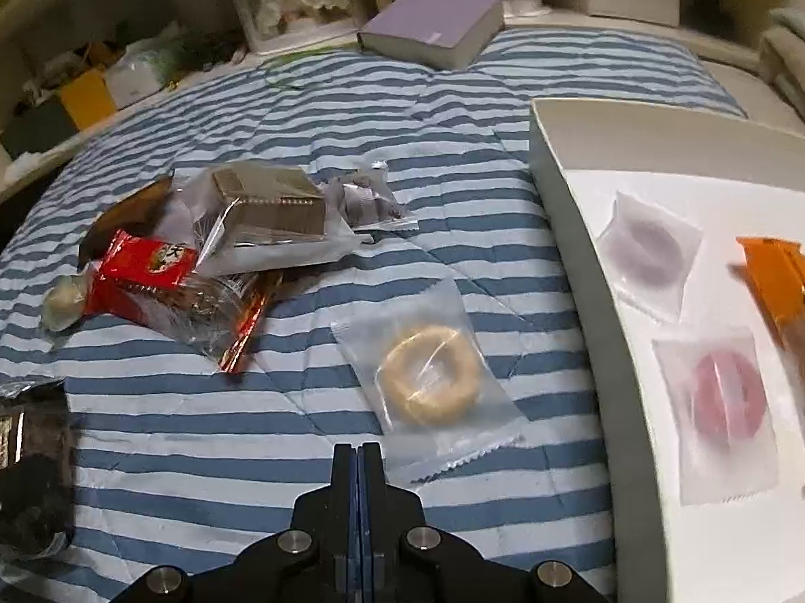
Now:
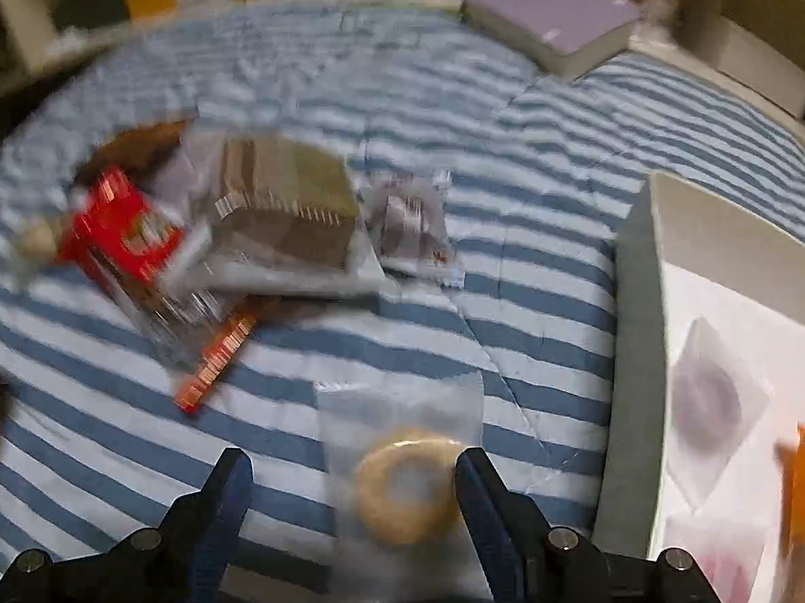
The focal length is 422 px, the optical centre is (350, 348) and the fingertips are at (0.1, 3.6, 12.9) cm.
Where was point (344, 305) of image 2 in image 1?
[333, 269]
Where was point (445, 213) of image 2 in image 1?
[390, 188]
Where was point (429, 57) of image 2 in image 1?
[344, 85]
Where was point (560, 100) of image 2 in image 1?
[457, 84]
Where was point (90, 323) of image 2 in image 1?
[128, 347]
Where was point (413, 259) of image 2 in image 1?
[375, 222]
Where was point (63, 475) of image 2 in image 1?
[132, 470]
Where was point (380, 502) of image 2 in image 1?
[408, 387]
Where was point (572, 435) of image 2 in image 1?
[542, 305]
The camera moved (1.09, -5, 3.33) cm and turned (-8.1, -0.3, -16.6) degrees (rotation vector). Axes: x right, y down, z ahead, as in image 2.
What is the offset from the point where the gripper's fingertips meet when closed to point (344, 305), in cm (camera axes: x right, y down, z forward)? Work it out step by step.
Match in image 1: (333, 269)
Lens distortion: small
Without the rotation = (333, 269) rotated by (8.1, 0.3, 16.6) degrees = (368, 205)
Shift in y = 205 - 305 = -100 px
Pixels from centre = 205 - 348 = -143 px
Depth = (focal length * move down - pixels from centre * move ahead) / shift = (422 * (-5) - (-143) * 3.33) / (-100) = (-2110 - (-476.19)) / (-100) = -1633.81 / (-100) = 16.3 cm
Right of the camera = (x - centre x) * depth / focal length = (344 - 350) * 16.3 / 422 = -0.2 cm
Down from the camera = (y - centre y) * depth / focal length = (305 - 348) * 16.3 / 422 = -1.7 cm
From the fingertips = (right, down, depth) - fingertips = (-0.2, -1.7, 16.3) - (0.1, 3.6, 12.9) = (-0.3, -5.3, 3.4) cm
Between the fingers? no
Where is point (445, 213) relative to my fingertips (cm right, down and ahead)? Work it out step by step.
Match in image 1: (390, 188)
Lens distortion: small
Without the rotation = (390, 188) rotated by (8.1, 0.3, 16.6) degrees = (451, 136)
Shift in y = 136 - 213 = -77 px
Pixels from centre = 136 - 348 = -212 px
Depth = (focal length * move down - pixels from centre * move ahead) / shift = (422 * (-5) - (-212) * 3.33) / (-77) = (-2110 - (-705.96)) / (-77) = -1404.04 / (-77) = 18.2 cm
Right of the camera: about 4.3 cm
Down from the camera: about -6.2 cm
From the fingertips = (right, down, depth) - fingertips = (4.3, -6.2, 18.2) - (0.1, 3.6, 12.9) = (4.2, -9.8, 5.3) cm
Between the fingers? no
